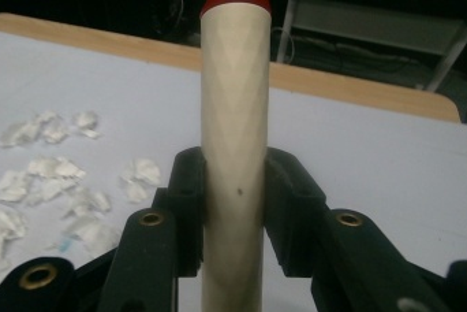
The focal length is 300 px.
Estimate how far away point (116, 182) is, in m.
0.268
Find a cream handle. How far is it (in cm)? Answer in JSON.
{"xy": [234, 137], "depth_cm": 9.0}
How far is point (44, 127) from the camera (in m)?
0.318
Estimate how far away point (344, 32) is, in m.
1.437
